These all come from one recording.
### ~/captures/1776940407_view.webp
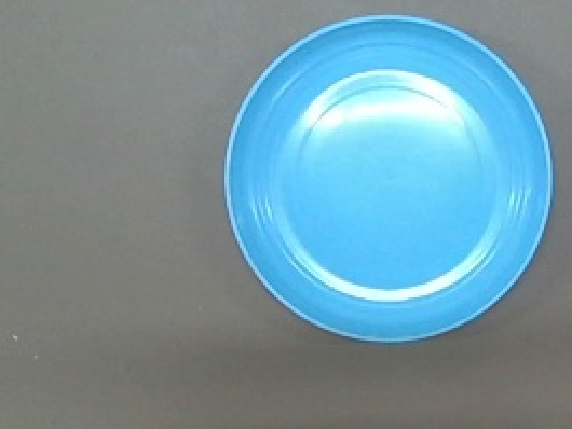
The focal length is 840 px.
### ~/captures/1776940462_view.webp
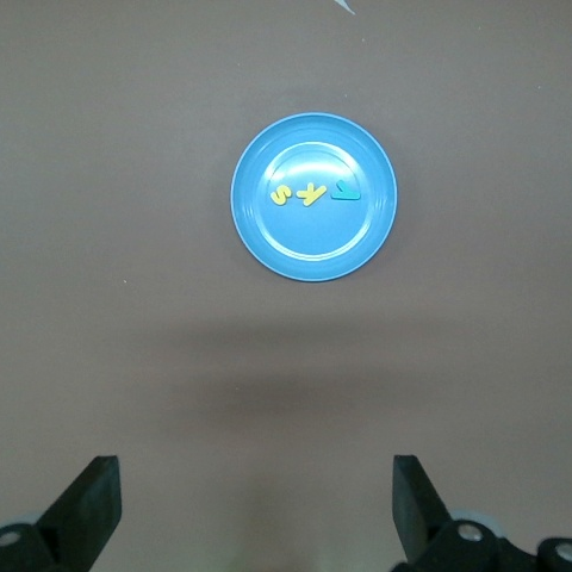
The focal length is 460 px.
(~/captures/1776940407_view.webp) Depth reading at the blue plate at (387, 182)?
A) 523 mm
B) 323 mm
A

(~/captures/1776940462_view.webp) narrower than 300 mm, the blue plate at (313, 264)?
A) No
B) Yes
B

